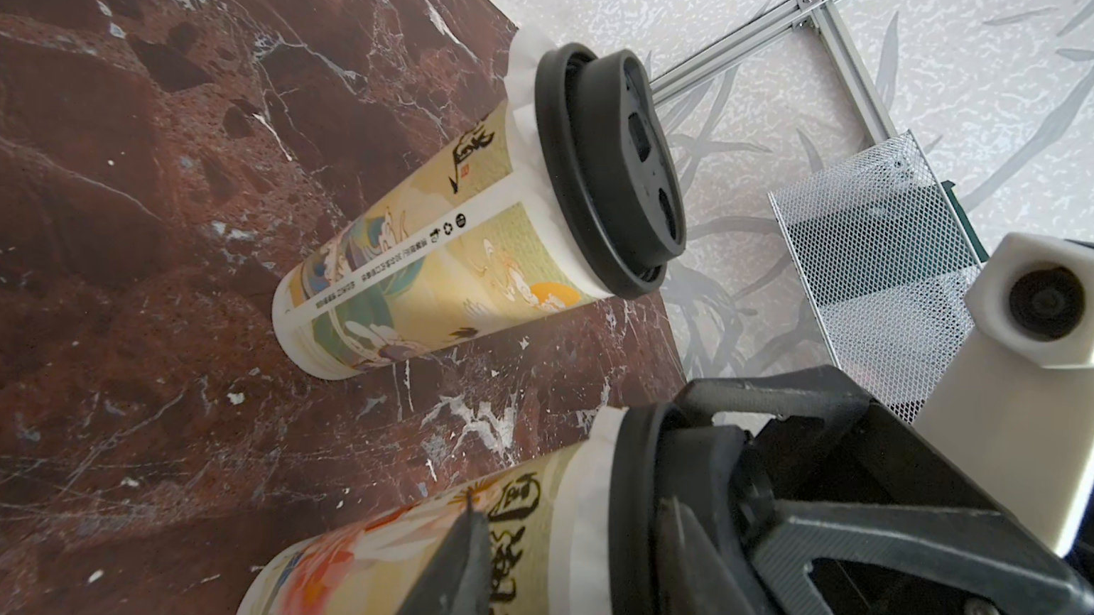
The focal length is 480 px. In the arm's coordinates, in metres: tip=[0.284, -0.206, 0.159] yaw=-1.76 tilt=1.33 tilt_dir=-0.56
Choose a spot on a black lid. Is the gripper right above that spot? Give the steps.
Black lid: pixel (604, 145)
Going straight down, the gripper lands at: (182, 590)
Gap right in the image ≈ -0.007 m, after correcting for the viewing angle (in raw pixels, the point is right of the landing spot)
Gap up in the image ≈ 0.094 m
Image right, in the arm's axes = (cos(yaw), sin(yaw)) = (cos(-1.76), sin(-1.76)) = (-0.188, -0.982)
Image up, in the arm's axes = (-sin(yaw), cos(yaw)) = (0.982, -0.188)
Move = gap right * image right + gap up * image up = -0.007 * (-0.188, -0.982) + 0.094 * (0.982, -0.188) = (0.094, -0.011) m
Target = tip + move = (0.284, -0.206) + (0.094, -0.011) = (0.378, -0.217) m
Length of the move = sqrt(0.094^2 + (-0.011)^2) = 0.095 m
Lined up (within 0.02 m)? 0.095 >= 0.02, so no
